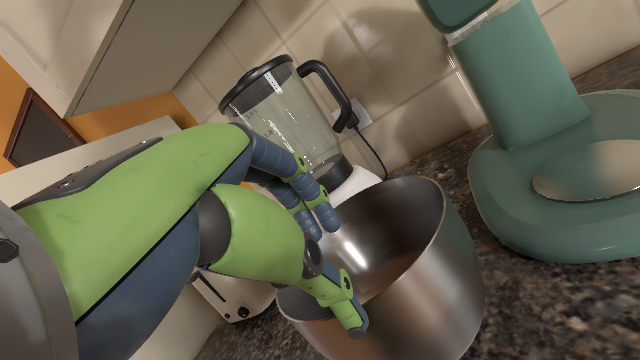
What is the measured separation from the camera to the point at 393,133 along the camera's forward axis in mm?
747

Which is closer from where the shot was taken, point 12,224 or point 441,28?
point 12,224

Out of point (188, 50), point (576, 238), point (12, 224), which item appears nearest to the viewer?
point (12, 224)

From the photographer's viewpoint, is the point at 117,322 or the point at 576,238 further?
the point at 576,238

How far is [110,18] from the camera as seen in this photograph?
18.28 inches

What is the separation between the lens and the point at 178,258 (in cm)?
6.3

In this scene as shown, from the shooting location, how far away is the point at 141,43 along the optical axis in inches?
22.46

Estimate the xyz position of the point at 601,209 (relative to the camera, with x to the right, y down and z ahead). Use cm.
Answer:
(27.2, 2.9, 26.6)

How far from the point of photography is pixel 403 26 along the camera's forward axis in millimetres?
625

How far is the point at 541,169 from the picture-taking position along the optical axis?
1.166ft

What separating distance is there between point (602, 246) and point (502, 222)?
0.09 metres

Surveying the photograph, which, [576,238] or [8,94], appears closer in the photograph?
[576,238]

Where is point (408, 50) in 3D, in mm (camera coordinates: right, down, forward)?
(208, -304, 645)

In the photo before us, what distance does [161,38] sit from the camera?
60.2cm

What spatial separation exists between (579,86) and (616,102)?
0.668 ft

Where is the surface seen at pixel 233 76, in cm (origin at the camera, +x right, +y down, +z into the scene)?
(-25.4, -30.4, 80.8)

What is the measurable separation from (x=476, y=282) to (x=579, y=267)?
0.13m

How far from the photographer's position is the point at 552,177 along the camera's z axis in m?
0.33

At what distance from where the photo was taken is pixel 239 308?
555 mm

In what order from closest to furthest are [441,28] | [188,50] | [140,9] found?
[441,28] → [140,9] → [188,50]

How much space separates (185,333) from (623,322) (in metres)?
0.77

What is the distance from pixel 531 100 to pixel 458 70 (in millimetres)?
272

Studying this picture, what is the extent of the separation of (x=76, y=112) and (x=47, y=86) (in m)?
0.07
